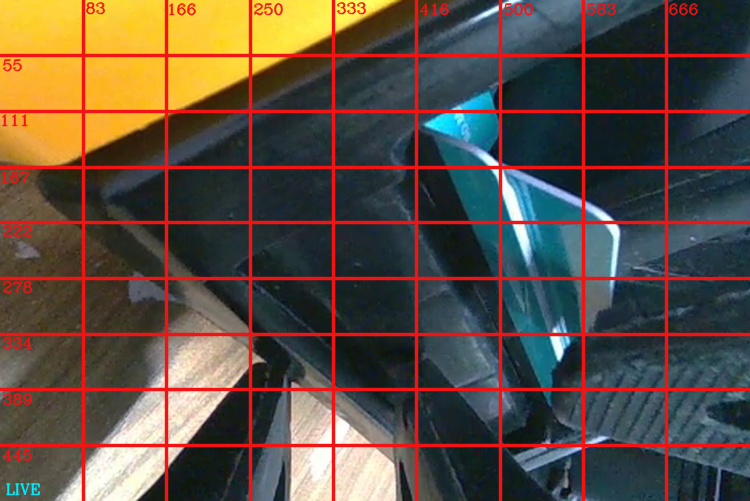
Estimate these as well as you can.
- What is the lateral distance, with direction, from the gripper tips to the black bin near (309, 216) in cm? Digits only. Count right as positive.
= -0.3
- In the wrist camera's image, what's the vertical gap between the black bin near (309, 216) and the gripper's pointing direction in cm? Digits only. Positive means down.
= -4.4
